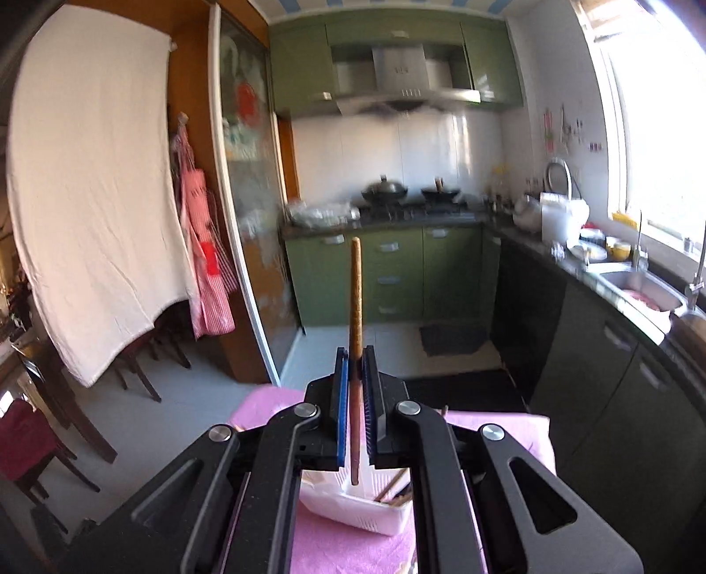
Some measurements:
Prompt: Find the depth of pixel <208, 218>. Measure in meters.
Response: I'd say 1.087 m.

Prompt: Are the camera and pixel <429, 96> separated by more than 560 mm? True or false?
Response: true

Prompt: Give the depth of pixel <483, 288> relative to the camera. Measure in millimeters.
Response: About 1673 mm.

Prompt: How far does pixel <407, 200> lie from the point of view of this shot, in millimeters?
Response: I'd estimate 1960 mm.

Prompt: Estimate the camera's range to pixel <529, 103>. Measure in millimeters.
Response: 1233 mm, roughly.

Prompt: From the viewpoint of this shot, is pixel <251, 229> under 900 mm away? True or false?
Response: false

